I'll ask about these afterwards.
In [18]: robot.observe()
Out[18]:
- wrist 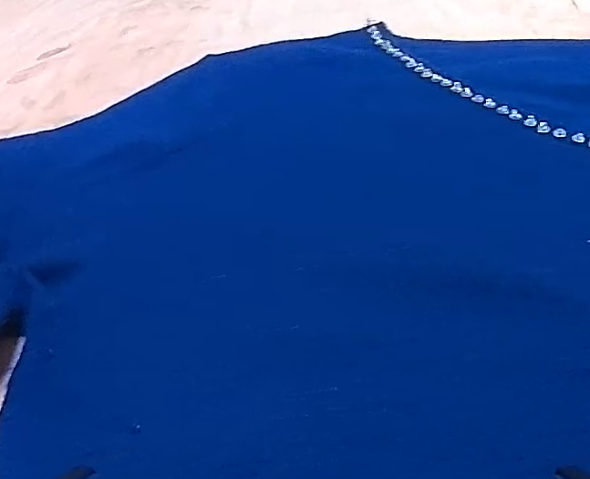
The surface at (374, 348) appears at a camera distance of 196 millimeters.
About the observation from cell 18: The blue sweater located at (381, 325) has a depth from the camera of 203 millimeters.
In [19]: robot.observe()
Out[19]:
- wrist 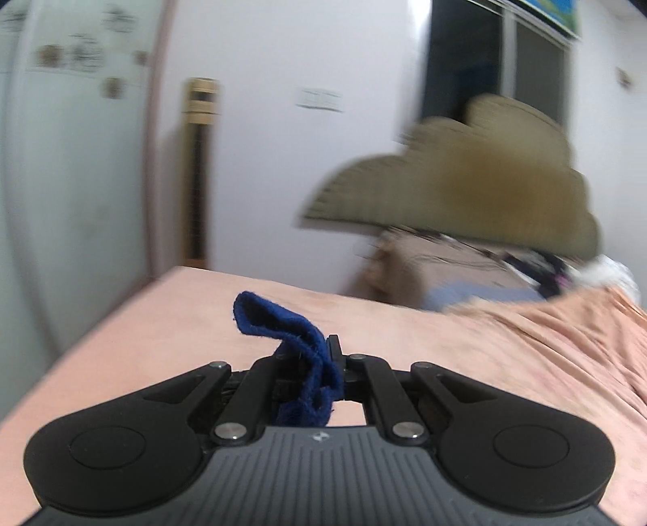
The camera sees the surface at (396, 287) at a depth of 1120 millimeters.
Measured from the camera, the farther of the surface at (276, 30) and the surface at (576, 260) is the surface at (576, 260).
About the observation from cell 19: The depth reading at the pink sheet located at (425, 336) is 547 millimeters.
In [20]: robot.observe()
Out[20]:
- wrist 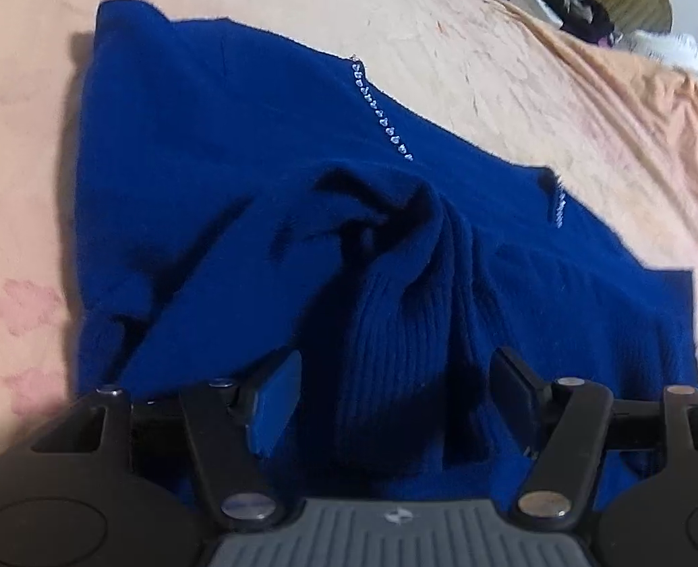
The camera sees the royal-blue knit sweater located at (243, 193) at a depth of 166 millimeters.
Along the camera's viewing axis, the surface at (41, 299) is 134 millimeters out.
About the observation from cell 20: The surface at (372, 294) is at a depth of 160 millimeters.
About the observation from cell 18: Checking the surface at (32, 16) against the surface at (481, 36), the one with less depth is the surface at (481, 36).
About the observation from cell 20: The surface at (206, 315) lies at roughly 133 millimeters from the camera.
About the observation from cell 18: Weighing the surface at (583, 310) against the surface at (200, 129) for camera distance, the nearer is the surface at (583, 310).
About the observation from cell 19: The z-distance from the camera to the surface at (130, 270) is 1158 millimeters.
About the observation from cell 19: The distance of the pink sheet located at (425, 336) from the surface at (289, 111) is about 1067 millimeters.
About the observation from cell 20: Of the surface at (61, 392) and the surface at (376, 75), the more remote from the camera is the surface at (376, 75).
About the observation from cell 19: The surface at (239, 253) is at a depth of 1408 millimeters.
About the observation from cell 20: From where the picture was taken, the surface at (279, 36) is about 258 millimeters away.
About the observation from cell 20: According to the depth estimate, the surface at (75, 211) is 141 millimeters from the camera.
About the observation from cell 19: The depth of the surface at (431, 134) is 1189 millimeters.
